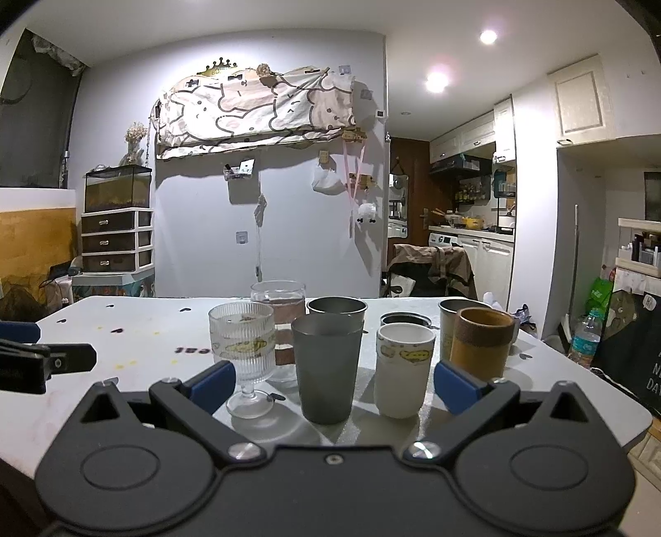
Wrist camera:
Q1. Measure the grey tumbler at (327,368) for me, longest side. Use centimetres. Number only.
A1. 12.7

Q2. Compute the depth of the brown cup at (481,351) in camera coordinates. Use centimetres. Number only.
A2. 29.8

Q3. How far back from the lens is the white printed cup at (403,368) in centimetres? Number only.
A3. 30.3

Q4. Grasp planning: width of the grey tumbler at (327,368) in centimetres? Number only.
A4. 6.4

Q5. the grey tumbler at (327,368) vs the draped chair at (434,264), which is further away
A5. draped chair

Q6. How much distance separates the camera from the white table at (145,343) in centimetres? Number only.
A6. 49.3

